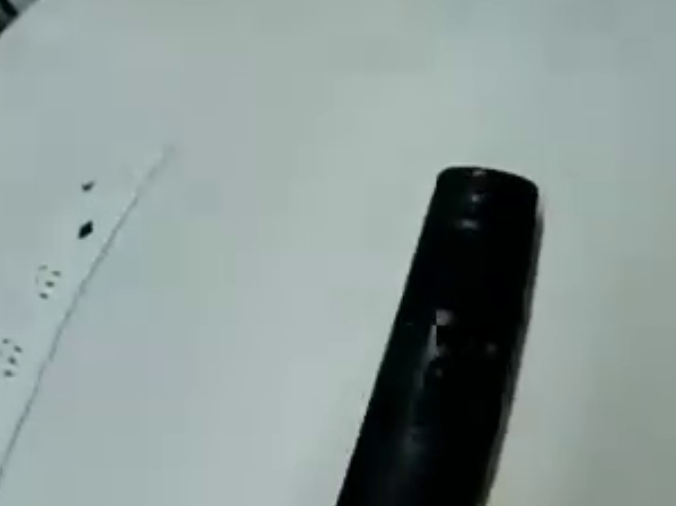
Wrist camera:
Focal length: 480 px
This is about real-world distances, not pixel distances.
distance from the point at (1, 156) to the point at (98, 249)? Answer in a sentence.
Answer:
Measured in 3D, the distance from the point at (1, 156) to the point at (98, 249) is 8.2 in.
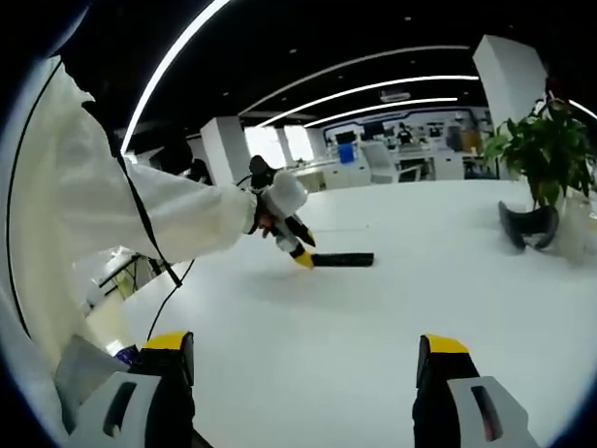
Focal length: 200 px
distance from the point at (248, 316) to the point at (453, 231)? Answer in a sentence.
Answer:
Measured in 3D, the distance from the point at (248, 316) to the point at (453, 231) is 19.6 in.
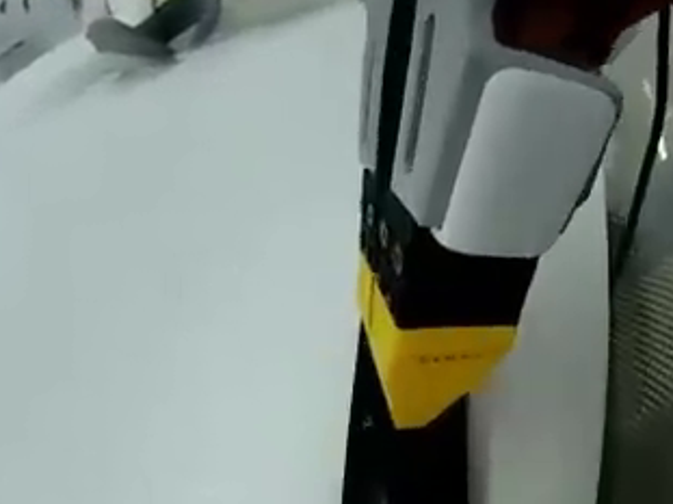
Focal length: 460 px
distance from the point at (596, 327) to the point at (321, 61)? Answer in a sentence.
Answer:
Measured in 3D, the distance from the point at (596, 327) to the point at (321, 61) is 13.5 in.
